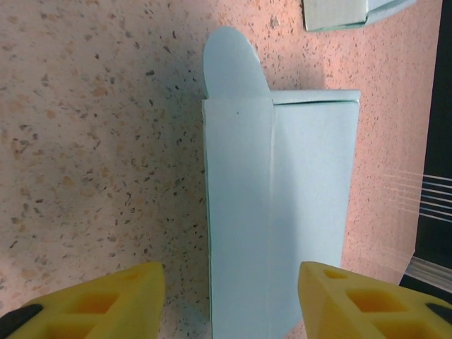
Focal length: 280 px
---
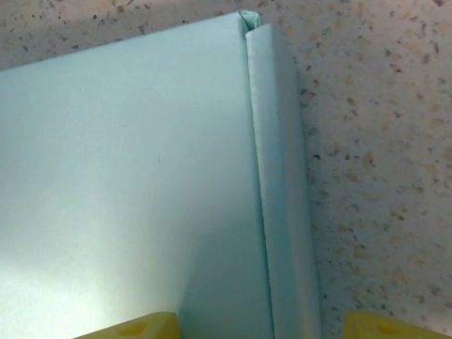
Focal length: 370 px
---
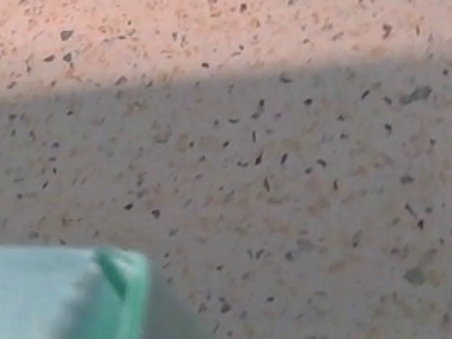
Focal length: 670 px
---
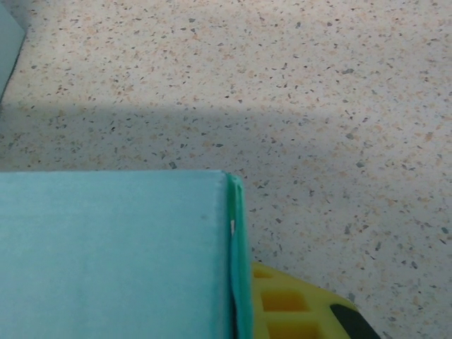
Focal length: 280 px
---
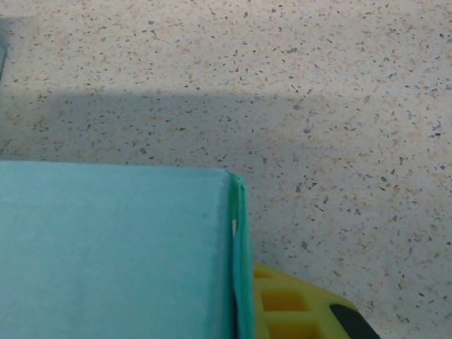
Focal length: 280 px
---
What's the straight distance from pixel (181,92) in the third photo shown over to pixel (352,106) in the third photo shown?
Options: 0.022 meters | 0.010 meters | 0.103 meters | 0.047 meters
0.047 meters

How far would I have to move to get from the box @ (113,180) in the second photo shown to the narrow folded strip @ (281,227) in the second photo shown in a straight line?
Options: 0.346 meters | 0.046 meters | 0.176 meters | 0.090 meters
0.046 meters

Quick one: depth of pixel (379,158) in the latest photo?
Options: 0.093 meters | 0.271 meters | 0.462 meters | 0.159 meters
0.159 meters

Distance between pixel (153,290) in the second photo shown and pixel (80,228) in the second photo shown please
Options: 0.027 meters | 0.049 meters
0.027 meters

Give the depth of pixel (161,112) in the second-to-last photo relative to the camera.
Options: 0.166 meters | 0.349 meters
0.166 meters

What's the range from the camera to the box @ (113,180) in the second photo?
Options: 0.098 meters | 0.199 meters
0.098 meters

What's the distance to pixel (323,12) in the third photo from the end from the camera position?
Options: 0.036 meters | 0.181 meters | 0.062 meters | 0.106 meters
0.181 meters

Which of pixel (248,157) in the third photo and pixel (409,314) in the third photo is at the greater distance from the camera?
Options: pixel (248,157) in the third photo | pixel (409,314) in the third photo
pixel (248,157) in the third photo

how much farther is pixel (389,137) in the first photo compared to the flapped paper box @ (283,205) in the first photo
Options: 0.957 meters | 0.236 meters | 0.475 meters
0.236 meters

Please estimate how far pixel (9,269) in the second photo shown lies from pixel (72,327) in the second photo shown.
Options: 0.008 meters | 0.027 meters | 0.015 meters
0.027 meters

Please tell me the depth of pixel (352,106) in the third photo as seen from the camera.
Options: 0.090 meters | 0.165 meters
0.165 meters

